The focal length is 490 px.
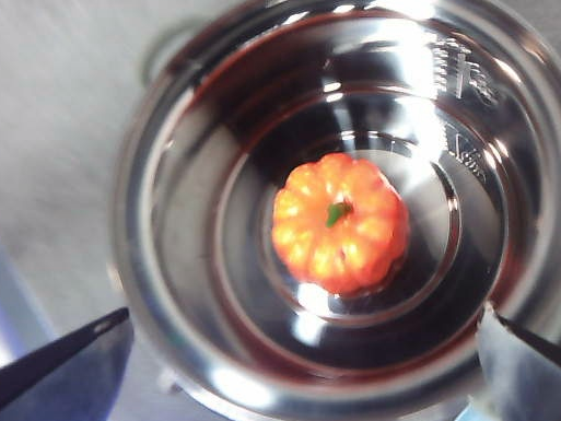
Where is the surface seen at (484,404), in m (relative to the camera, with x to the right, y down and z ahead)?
(0.086, 0.082, 0.202)

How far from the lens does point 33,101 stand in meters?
0.50

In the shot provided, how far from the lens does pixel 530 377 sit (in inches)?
3.95

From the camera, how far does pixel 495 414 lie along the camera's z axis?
0.668 feet

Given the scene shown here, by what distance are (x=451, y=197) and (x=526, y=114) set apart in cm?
9.8

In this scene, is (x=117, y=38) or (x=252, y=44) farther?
(x=117, y=38)

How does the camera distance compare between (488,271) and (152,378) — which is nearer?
(488,271)

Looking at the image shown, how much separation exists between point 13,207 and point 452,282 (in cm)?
38.8

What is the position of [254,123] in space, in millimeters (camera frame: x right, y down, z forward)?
(-17, -58, 330)

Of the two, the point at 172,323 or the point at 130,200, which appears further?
the point at 130,200

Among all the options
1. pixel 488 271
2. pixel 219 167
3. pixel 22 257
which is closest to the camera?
pixel 488 271

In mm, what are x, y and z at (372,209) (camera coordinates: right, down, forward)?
(48, -1, 258)

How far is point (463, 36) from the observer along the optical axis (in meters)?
0.26

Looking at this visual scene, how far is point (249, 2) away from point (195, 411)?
278 millimetres

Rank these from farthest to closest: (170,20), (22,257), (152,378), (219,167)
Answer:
1. (170,20)
2. (22,257)
3. (152,378)
4. (219,167)

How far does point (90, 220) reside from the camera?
1.437ft

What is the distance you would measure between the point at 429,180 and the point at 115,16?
0.35 meters

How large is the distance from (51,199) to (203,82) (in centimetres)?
24.2

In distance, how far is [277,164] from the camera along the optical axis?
1.168 feet

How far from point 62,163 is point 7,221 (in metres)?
0.07

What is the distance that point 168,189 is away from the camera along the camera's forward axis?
0.29m

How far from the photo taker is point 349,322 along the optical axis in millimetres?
322

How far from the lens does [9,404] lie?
8.2 cm
